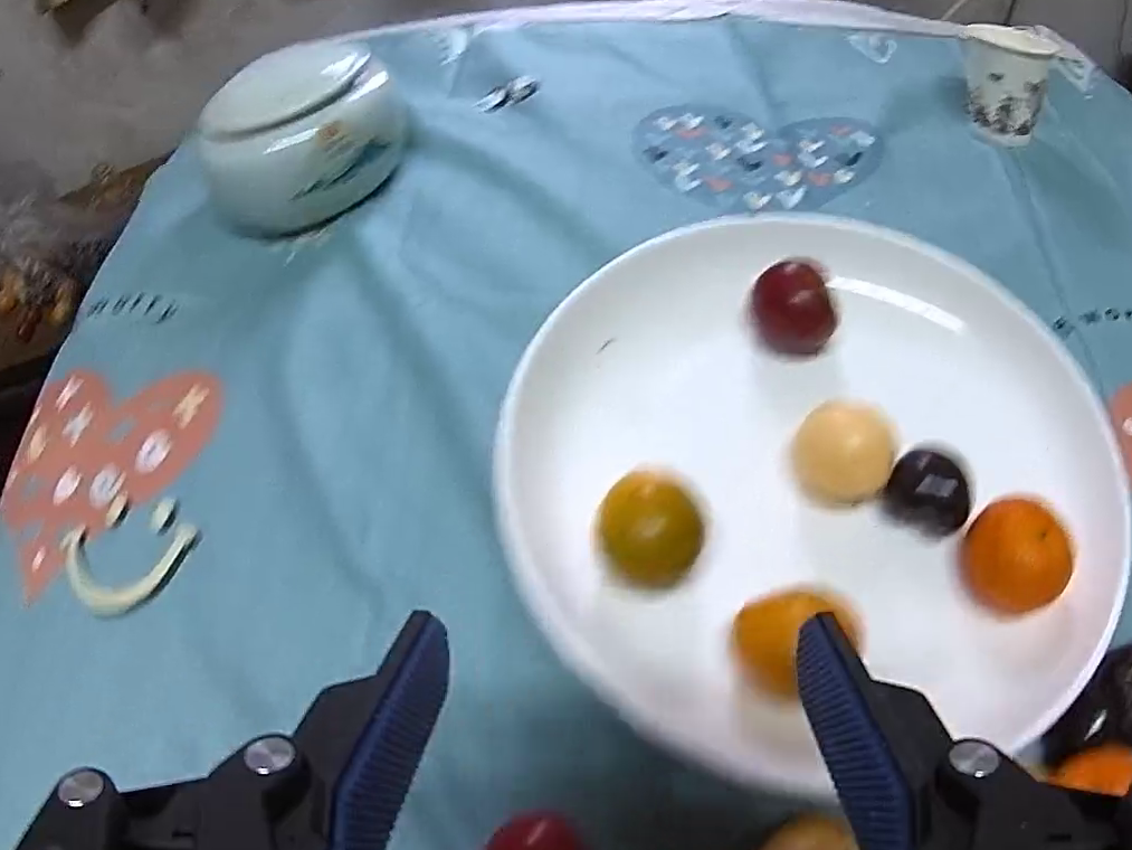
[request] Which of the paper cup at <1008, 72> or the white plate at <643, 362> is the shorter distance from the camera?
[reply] The white plate
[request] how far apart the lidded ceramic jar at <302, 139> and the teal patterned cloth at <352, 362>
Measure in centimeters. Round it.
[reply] 14 centimeters
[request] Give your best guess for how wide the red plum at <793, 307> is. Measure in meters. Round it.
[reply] 0.04 meters
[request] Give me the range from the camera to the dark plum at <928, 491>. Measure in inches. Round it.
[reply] 9 inches
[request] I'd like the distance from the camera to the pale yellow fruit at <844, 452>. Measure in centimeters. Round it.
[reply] 24 centimeters
